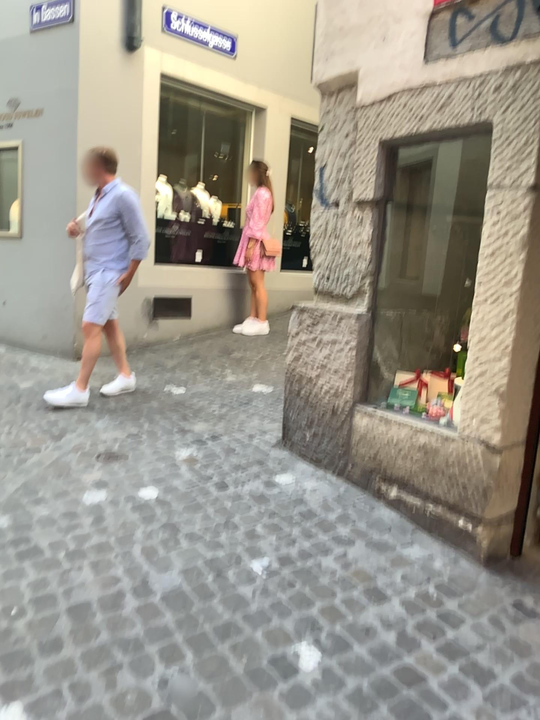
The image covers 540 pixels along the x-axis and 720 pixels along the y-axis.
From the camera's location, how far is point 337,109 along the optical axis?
3.01 metres

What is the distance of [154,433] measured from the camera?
142 inches

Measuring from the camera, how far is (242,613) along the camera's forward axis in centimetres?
203

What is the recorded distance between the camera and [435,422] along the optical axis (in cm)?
294

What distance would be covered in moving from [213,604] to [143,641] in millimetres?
283

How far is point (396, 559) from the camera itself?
2436 mm

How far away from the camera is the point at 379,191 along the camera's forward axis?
2.86m

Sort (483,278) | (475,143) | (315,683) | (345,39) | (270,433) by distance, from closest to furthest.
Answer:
(315,683)
(483,278)
(475,143)
(345,39)
(270,433)

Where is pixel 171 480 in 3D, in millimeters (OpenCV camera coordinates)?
(-493, 610, 2963)

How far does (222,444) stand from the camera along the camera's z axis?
11.4ft

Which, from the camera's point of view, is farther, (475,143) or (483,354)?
(475,143)

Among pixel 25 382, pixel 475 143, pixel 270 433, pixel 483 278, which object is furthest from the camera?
pixel 25 382

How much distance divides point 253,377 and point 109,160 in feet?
6.41

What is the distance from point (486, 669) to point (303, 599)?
24.8 inches

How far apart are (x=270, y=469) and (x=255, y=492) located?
0.28 metres

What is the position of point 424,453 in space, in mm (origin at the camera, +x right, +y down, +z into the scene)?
(675, 417, 2629)

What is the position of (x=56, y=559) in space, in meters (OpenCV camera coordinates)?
(-0.81, 0.76, 2.25)

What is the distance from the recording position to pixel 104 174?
13.2 feet

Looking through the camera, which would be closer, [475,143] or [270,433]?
[475,143]

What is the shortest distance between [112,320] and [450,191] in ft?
8.09

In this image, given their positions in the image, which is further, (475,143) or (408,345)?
(408,345)

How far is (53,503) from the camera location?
2684 mm

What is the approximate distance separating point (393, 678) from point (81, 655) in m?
0.94
